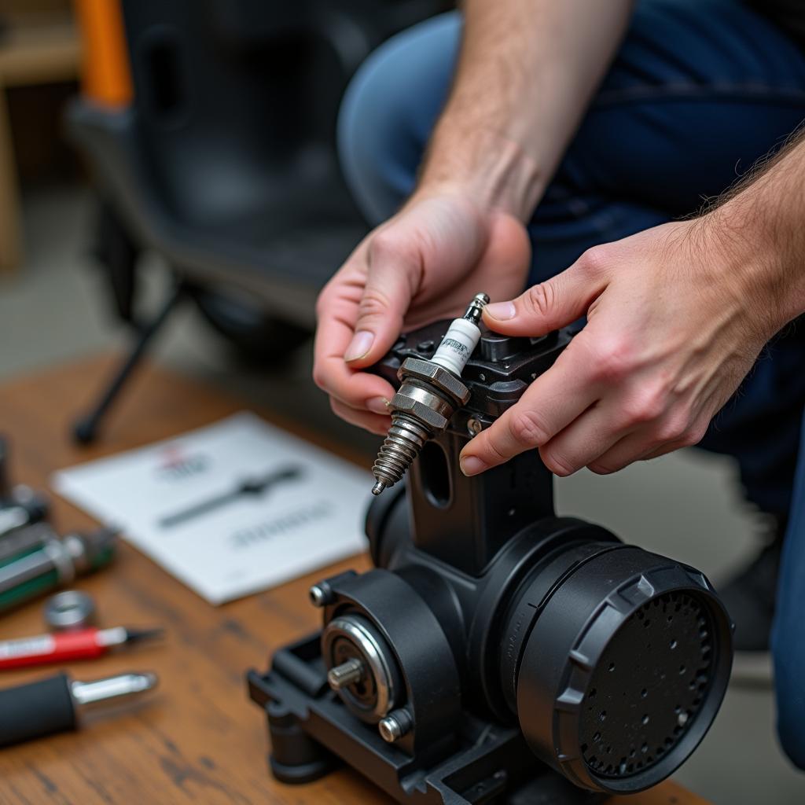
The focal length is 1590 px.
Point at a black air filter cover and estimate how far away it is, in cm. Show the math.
Position in the image: (621, 669)
Endpoints: (587, 787), (657, 556)
Span in pixels = √((657 − 587)² + (787 − 556)²) = 241 px
True span ≈ 9.4 cm
Distance = focal length × true span ÷ span in pixels = 1590 × 9.4 ÷ 241 = 62.0 cm
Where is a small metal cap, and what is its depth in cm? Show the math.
Position in the image: (69, 610)
Endpoints: (44, 614), (94, 607)
Span in pixels = √((94 − 44)² + (614 − 607)²) = 50 px
True span ≈ 2.7 cm
Distance = focal length × true span ÷ span in pixels = 1590 × 2.7 ÷ 50 = 85.9 cm
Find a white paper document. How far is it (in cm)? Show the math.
Position in the image: (229, 504)
Endpoints: (55, 487), (364, 516)
Span in pixels = √((364 − 55)² + (516 − 487)²) = 310 px
True span ≈ 19.3 cm
Distance = focal length × true span ÷ span in pixels = 1590 × 19.3 ÷ 310 = 99.0 cm
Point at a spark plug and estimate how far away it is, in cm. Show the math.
Position in the image: (427, 397)
Endpoints: (373, 494), (484, 294)
Span in pixels = √((484 − 373)² + (494 − 294)²) = 229 px
True span ≈ 8.9 cm
Distance = focal length × true span ÷ span in pixels = 1590 × 8.9 ÷ 229 = 61.8 cm
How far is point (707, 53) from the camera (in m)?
0.84
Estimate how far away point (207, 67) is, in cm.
123.6
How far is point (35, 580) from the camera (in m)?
0.85
